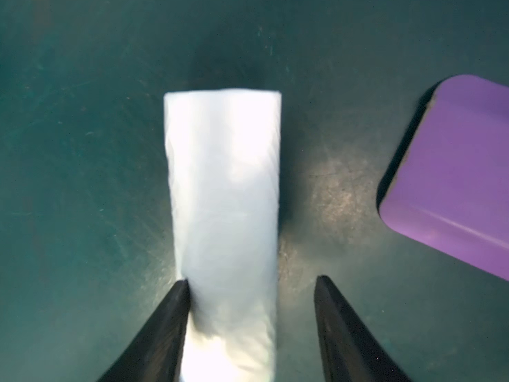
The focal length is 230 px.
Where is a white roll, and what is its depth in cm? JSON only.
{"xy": [223, 125], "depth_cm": 7.7}
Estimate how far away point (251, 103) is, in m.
0.08
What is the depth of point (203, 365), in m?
0.09
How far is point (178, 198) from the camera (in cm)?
8.7
